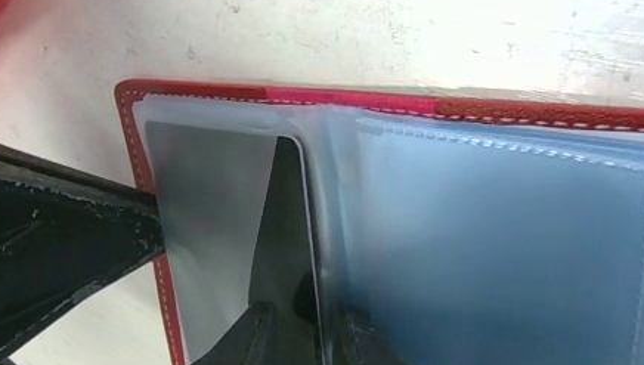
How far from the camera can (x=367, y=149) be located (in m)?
0.123

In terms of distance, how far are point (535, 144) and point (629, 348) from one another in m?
0.036

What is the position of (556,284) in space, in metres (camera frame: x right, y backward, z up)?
(0.039, -0.105, -0.017)

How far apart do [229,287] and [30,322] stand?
0.050 meters

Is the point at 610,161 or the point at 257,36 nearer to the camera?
the point at 610,161

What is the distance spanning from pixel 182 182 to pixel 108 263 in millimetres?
30

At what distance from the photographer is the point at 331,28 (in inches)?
5.06

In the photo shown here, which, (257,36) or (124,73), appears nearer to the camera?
(257,36)

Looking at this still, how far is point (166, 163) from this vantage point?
0.167m

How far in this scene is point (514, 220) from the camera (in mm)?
107

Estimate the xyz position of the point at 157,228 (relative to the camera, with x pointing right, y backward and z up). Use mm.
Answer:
(-45, -176, -13)

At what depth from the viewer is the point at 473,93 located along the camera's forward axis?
0.113 meters

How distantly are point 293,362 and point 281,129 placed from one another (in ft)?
0.192

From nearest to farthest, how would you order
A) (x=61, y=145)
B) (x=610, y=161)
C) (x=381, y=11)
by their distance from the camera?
1. (x=610, y=161)
2. (x=381, y=11)
3. (x=61, y=145)

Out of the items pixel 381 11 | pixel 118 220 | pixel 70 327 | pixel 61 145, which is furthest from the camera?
pixel 70 327

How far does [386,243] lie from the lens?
127mm

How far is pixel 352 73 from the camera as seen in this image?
12.9 cm

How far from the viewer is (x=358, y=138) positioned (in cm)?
12.4

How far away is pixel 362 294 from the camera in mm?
135

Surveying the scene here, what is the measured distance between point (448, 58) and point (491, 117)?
0.013 metres

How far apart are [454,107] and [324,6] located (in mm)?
33

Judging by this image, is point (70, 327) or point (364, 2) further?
point (70, 327)

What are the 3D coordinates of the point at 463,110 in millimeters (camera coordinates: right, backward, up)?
(25, -115, 13)
